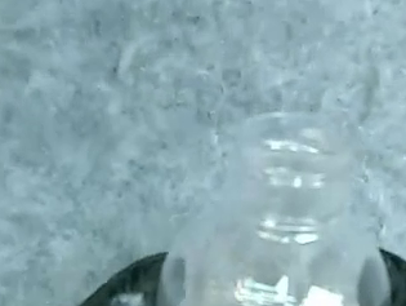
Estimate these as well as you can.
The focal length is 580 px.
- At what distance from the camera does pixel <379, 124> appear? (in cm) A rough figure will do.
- 14 centimeters
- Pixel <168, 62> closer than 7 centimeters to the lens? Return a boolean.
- False
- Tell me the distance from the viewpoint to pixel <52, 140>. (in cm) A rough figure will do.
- 14 centimeters
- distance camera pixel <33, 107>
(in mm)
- 138 millimeters
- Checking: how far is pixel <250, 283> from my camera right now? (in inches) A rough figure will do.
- 5 inches
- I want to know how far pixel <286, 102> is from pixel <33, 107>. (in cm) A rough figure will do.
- 6 centimeters
